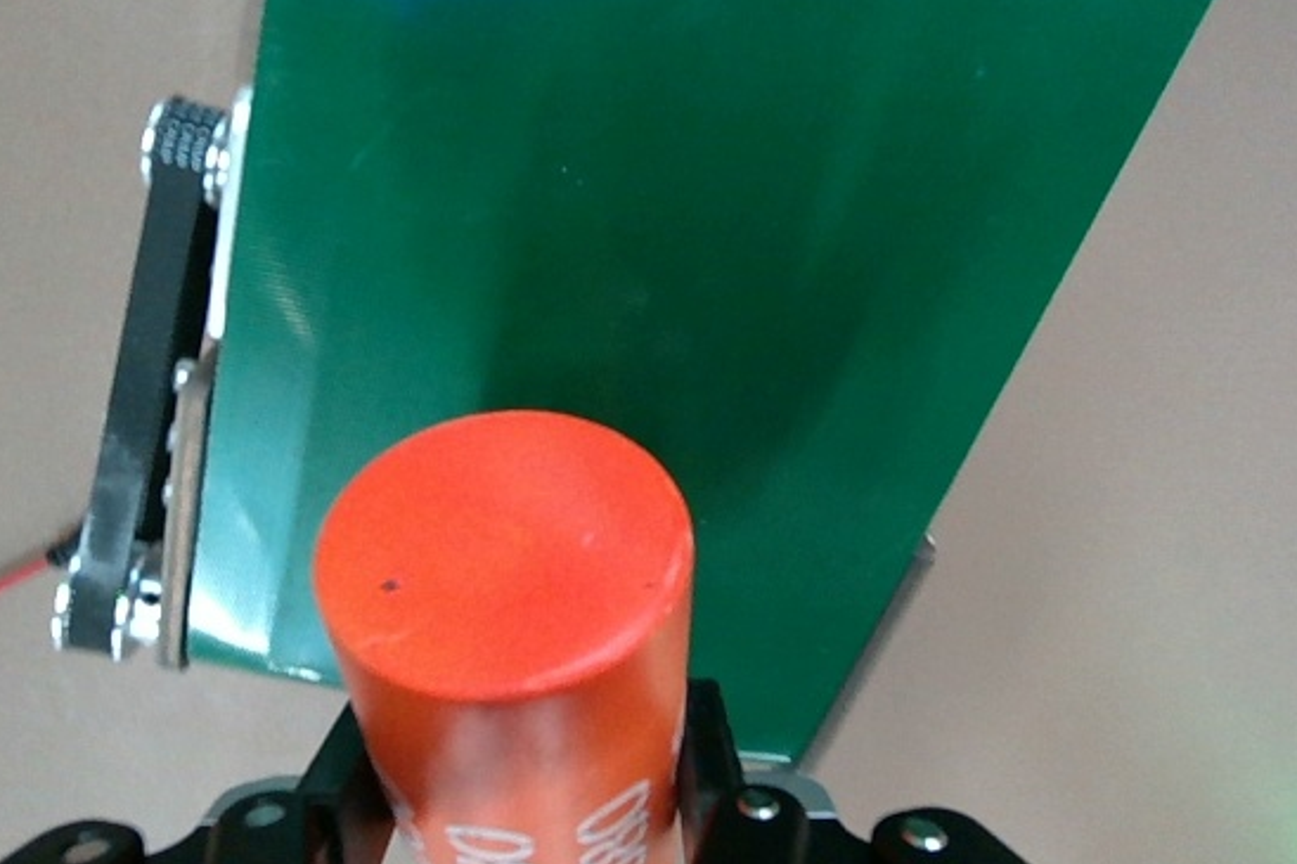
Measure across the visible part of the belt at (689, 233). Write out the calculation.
Actual size ≈ 14.5 cm
Endpoints: (248, 173), (1059, 284)
Size in pixels = √((1059 - 248)² + (284 - 173)²) = 819 px
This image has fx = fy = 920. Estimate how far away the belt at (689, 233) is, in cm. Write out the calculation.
Distance from the camera = focal length · actual size / size in pixels = 920 · 14.5 / 819 = 16.3 cm
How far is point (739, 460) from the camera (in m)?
0.184
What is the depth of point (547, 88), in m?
0.152
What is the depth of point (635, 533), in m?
0.112
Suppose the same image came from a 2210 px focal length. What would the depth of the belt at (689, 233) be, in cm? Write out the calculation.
Distance from the camera = focal length · actual size / size in pixels = 2210 · 14.5 / 819 = 39.1 cm
